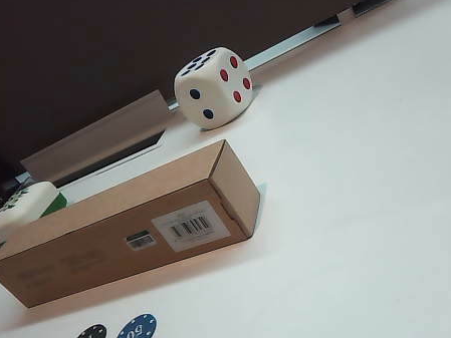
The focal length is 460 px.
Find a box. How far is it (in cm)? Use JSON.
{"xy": [189, 208], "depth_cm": 37.5}
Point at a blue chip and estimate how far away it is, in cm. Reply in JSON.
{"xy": [138, 331], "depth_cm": 36.3}
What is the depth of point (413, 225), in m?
0.296
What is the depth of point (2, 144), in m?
0.960
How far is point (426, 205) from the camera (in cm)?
30.3
